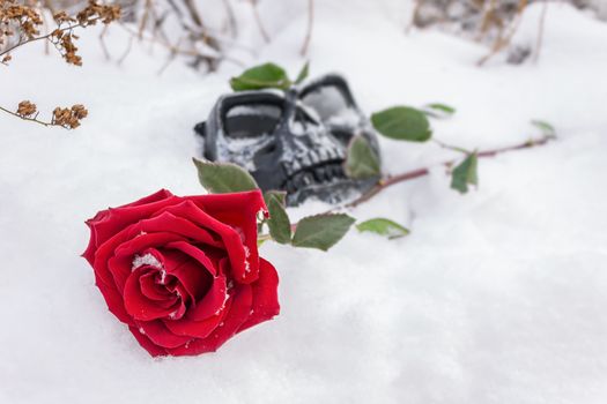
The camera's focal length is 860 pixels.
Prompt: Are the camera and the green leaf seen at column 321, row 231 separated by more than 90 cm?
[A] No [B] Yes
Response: [A]

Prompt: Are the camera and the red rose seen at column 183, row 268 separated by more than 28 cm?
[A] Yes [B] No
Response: [A]

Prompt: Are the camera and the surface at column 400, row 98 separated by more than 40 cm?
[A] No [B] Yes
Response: [B]

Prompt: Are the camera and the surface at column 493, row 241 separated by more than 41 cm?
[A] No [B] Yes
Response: [B]

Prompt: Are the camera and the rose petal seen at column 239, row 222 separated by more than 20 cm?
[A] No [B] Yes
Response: [B]

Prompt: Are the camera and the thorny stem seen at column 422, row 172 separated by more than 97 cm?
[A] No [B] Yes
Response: [A]

